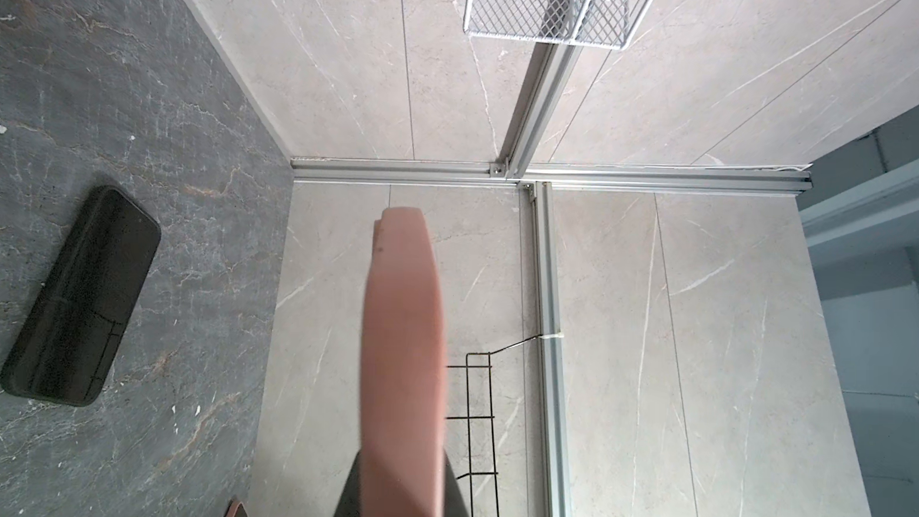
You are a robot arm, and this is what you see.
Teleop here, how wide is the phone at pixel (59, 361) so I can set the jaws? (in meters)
Approximately 0.068m.
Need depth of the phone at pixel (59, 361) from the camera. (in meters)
Approximately 0.277m.
